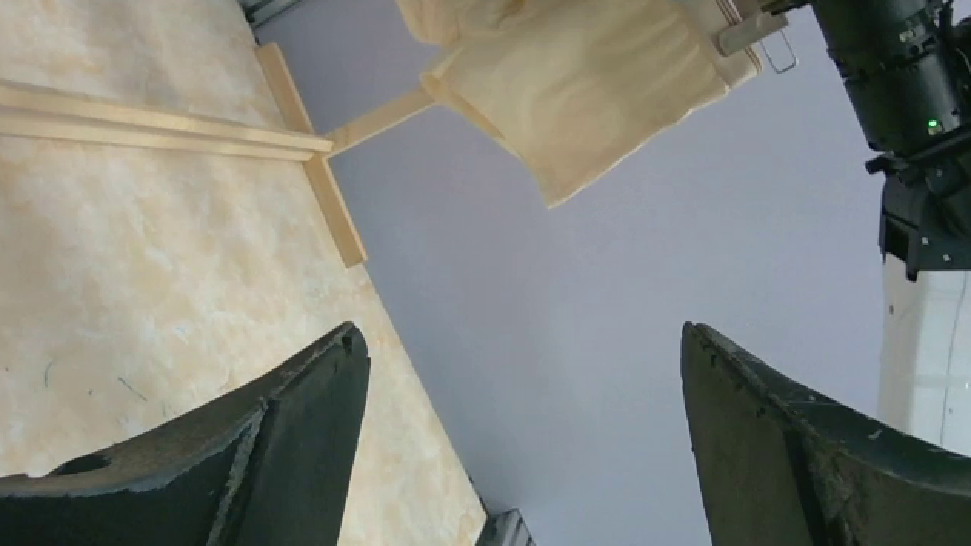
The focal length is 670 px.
- you're the gripper. is the cloth at 577,65 less than 600 mm from your fingertips?
= yep
